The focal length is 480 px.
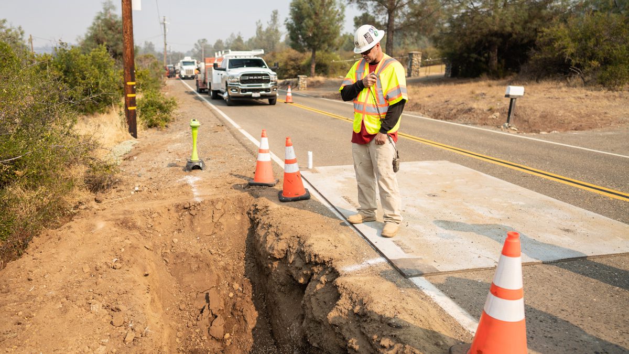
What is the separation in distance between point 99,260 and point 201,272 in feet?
3.83

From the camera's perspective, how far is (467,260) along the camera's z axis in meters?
4.39

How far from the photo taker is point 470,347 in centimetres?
294

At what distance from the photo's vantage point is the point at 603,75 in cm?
1830

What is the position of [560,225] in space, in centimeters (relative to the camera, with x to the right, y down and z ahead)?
(274, 54, 534)

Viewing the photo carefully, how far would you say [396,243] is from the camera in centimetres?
477

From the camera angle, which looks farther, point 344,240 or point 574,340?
point 344,240

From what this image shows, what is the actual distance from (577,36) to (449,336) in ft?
69.4

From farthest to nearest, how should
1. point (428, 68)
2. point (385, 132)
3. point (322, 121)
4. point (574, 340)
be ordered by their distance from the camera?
point (428, 68)
point (322, 121)
point (385, 132)
point (574, 340)

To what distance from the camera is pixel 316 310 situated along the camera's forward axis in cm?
411

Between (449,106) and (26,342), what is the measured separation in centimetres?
1654

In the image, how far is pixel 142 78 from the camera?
59.5ft

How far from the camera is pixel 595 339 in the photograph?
127 inches

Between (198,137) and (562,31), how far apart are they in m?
17.4

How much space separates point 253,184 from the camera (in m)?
7.01

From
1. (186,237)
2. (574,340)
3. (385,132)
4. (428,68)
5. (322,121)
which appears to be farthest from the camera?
(428,68)

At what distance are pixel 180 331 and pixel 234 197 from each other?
2154 millimetres

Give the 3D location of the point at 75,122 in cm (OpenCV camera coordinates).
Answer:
(-365, -83, 734)

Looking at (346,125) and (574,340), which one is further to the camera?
(346,125)

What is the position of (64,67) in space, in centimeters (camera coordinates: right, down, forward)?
(-676, -295, 1296)

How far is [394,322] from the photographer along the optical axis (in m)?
3.38

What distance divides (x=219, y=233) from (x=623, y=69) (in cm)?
1764
